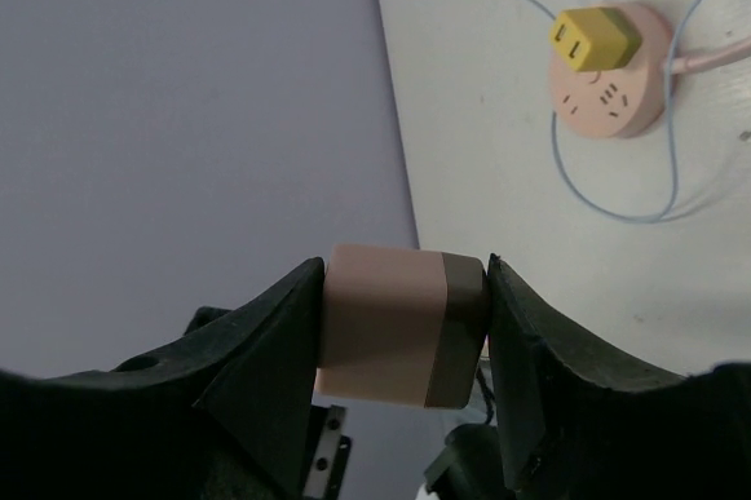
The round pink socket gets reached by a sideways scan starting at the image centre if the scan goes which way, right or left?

right

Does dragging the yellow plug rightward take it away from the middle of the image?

yes

